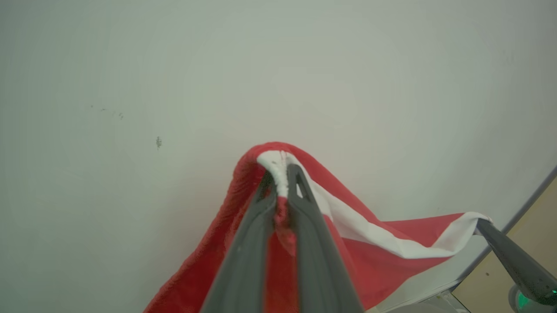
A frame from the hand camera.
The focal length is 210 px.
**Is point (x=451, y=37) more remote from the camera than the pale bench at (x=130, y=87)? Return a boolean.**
true

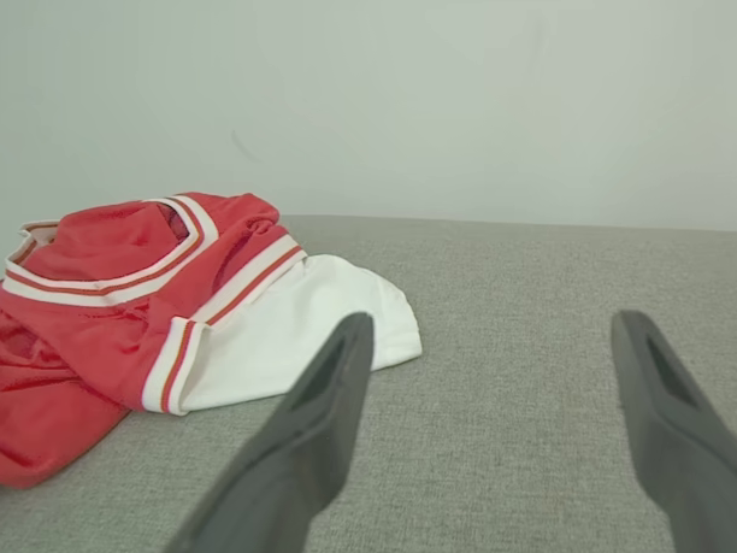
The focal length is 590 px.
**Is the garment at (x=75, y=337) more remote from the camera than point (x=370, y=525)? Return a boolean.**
true

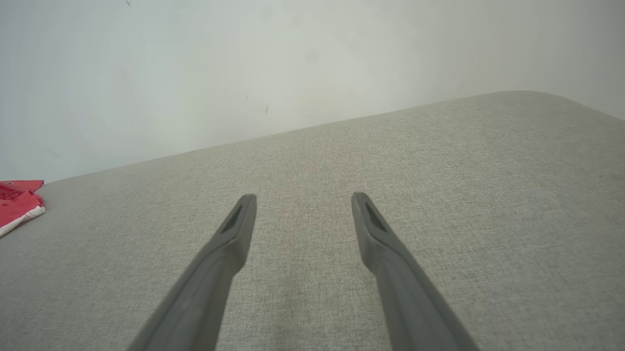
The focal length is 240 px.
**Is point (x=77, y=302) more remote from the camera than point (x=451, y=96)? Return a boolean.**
false

